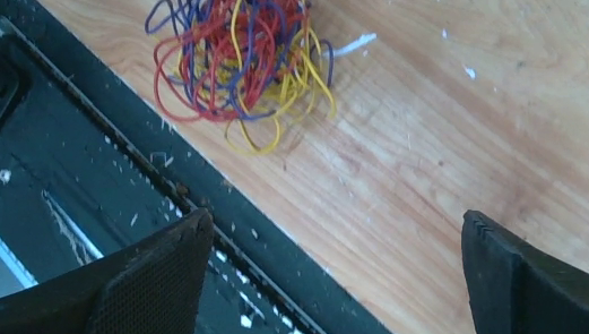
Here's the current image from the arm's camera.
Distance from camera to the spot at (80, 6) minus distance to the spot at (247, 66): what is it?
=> approximately 121 millimeters
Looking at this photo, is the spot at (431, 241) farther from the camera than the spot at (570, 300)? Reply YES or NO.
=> YES
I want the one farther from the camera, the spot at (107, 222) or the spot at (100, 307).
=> the spot at (107, 222)
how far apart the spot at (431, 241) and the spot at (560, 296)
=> approximately 183 millimeters
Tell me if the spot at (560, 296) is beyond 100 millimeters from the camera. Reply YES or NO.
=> NO
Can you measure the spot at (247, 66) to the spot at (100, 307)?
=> approximately 180 millimeters
